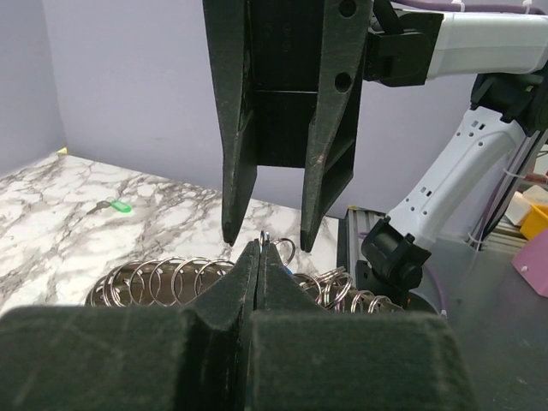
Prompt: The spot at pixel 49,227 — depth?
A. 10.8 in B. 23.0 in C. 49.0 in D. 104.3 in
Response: B

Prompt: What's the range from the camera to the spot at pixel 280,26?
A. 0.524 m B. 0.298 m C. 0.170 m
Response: C

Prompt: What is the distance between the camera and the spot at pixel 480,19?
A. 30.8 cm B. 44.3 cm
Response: A

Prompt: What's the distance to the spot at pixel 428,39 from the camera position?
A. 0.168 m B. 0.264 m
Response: B

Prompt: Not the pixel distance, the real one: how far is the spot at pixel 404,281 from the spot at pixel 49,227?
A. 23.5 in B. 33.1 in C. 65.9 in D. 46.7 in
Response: A

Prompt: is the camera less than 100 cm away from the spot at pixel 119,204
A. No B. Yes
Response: B

